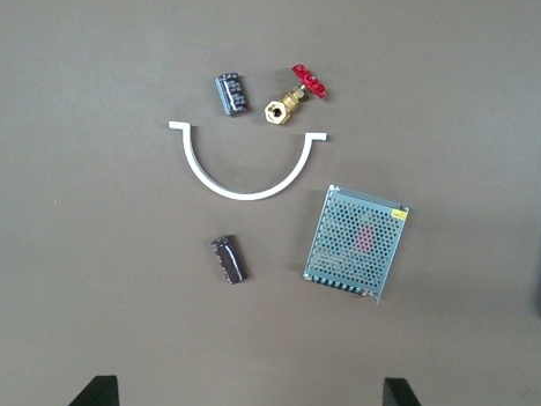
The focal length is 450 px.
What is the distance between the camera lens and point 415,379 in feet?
2.007

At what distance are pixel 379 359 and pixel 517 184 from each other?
0.975 ft

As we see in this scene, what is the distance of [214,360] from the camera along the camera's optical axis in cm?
62.8

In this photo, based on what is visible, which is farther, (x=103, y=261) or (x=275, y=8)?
(x=103, y=261)

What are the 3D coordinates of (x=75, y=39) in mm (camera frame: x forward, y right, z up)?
(591, -250, 208)

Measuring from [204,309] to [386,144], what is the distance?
0.333 m

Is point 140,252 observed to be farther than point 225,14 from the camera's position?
Yes

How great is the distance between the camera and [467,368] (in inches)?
23.83

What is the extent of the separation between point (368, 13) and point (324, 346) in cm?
44.0

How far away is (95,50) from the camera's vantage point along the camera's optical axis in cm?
59.1

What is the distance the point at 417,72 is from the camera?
1.865 feet

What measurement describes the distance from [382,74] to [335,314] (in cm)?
32.0

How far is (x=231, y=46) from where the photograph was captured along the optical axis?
580 millimetres

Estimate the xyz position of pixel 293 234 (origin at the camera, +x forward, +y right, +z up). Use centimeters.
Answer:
(60.1, 3.0, -4.3)

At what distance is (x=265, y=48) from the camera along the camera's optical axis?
1.894 ft

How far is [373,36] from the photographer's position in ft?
1.861

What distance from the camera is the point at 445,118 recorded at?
572mm

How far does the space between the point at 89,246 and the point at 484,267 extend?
0.540 metres

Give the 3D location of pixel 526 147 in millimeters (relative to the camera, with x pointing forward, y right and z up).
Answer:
(569, 328, 71)

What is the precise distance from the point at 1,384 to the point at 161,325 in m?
0.265
